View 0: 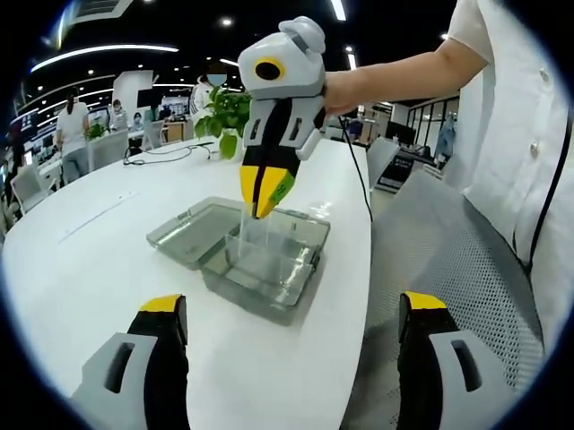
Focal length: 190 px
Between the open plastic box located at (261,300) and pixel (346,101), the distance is 0.243 metres.
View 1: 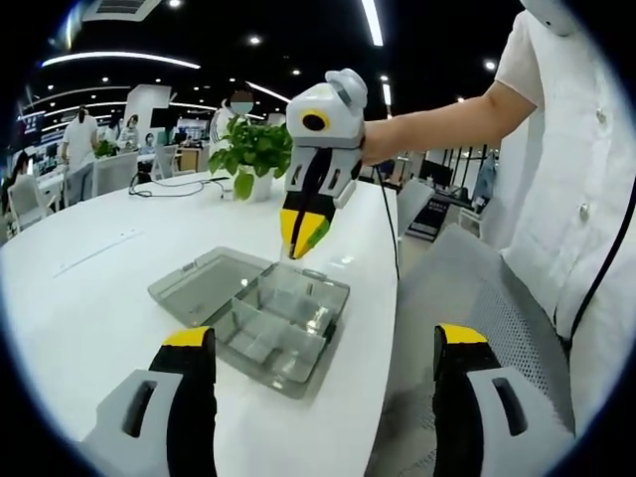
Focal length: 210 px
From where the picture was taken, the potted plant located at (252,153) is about 0.615 metres away.
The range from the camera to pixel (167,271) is 0.286 metres.
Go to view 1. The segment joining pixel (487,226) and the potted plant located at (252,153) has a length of 2.568 metres.
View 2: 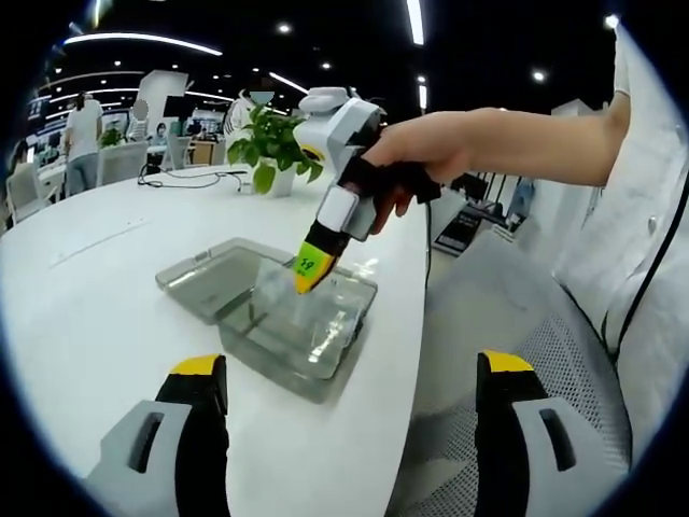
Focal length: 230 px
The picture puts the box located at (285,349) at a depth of 0.214 metres.
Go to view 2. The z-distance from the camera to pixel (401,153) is 0.165 metres.
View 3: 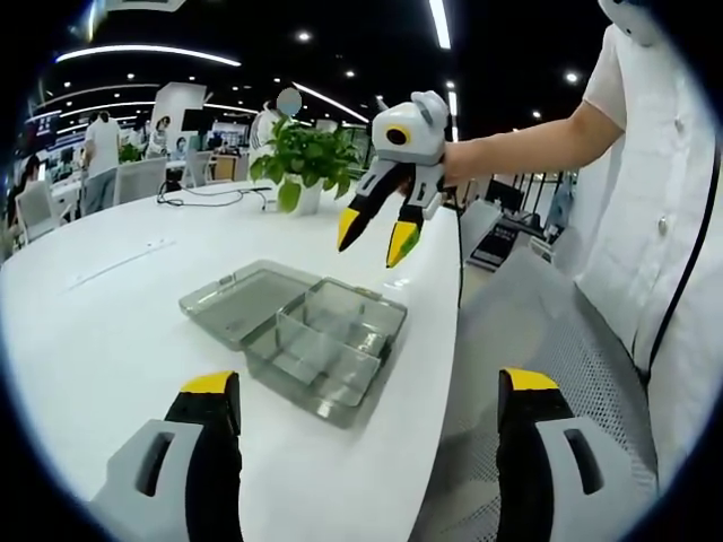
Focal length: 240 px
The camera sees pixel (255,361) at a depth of 0.179 metres.
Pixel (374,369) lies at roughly 0.198 metres from the camera.
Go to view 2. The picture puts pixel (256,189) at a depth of 0.633 metres.
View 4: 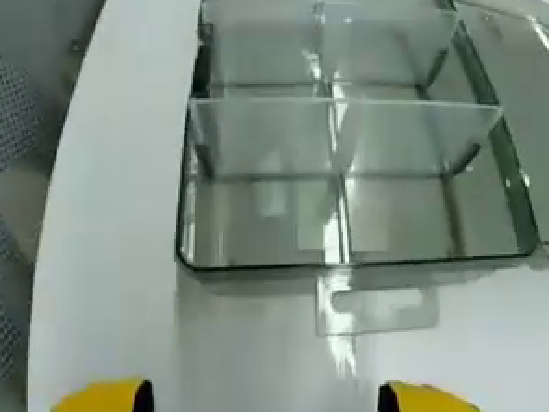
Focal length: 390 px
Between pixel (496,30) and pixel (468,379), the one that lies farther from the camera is pixel (496,30).
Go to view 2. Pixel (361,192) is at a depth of 0.172 metres.
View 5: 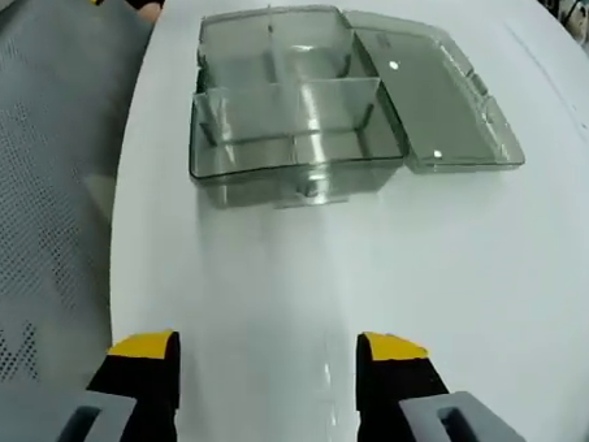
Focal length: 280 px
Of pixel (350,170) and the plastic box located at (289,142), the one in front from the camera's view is pixel (350,170).
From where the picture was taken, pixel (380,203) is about 0.176 metres away.
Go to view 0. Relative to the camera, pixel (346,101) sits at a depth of 0.197 metres.
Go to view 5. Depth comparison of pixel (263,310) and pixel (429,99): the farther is pixel (429,99).
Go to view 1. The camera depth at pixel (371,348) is 0.239 metres.
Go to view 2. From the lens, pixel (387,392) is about 0.196 metres away.
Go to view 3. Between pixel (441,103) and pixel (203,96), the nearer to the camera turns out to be pixel (441,103).
